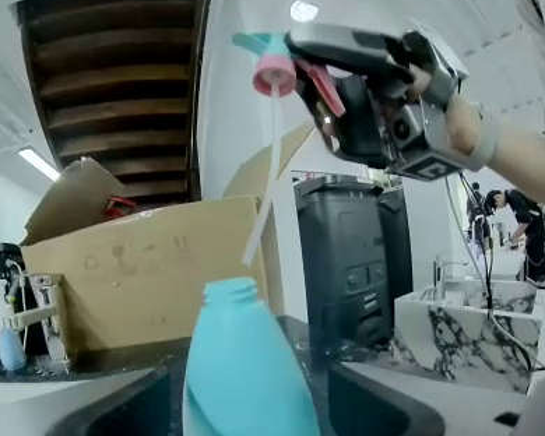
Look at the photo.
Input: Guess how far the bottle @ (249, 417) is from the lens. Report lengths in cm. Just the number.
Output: 5.6
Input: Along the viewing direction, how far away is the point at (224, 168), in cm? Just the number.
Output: 137.7
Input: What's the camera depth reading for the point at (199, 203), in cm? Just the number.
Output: 39.8
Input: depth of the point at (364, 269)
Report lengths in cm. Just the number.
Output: 100.1
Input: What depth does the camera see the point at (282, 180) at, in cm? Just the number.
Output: 80.2
